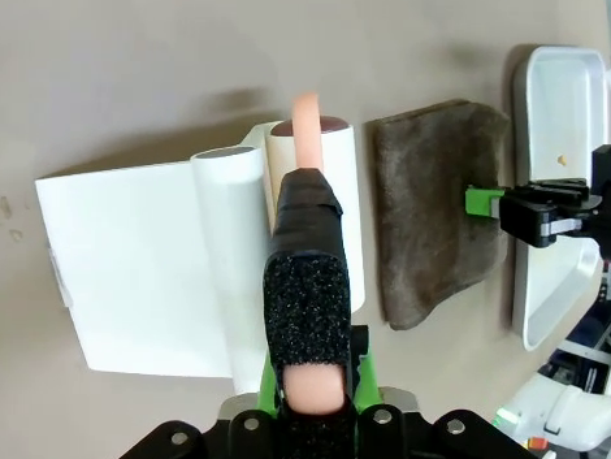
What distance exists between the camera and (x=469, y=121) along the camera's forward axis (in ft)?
1.236

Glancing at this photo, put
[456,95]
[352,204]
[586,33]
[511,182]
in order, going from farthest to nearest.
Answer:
[586,33] → [511,182] → [456,95] → [352,204]

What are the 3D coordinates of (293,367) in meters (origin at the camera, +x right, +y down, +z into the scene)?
(-0.003, 0.030, 0.101)

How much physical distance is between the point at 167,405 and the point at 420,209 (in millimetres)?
230

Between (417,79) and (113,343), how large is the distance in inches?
11.18

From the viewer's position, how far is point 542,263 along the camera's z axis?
1.878 feet

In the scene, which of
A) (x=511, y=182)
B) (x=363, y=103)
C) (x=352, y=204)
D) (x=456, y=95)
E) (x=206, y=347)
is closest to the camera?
(x=206, y=347)

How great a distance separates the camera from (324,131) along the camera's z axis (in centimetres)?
22.7

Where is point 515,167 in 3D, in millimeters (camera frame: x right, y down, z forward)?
(227, -65, 473)

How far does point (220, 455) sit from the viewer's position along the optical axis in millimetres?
94

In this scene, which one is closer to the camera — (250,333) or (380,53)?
(250,333)

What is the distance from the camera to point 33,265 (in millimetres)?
201

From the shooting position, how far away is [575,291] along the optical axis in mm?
639

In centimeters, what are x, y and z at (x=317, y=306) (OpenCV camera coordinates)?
(0.3, 1.6, 9.7)

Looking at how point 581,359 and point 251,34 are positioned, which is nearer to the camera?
point 251,34

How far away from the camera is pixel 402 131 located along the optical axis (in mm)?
328

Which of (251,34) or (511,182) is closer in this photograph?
(251,34)

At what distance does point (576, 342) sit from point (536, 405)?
1.578 metres

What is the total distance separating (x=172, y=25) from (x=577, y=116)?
58.7cm

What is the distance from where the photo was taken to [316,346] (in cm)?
10.0

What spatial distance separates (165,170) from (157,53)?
7.8 cm

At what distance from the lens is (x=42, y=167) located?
0.195 m

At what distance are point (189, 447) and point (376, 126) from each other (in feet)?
0.903
